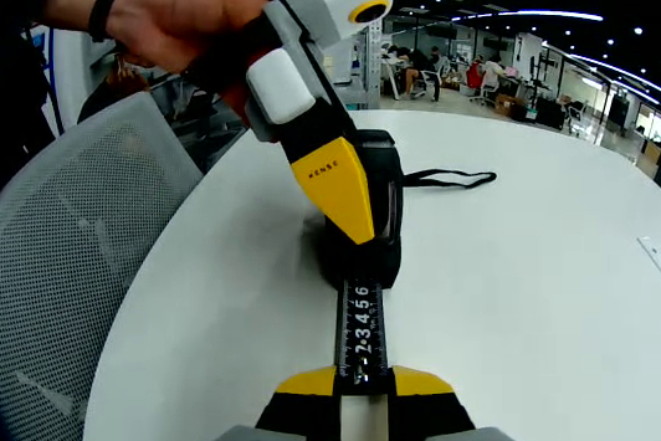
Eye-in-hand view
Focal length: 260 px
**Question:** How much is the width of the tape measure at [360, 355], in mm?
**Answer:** 24

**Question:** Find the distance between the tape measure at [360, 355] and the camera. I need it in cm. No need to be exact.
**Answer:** 12

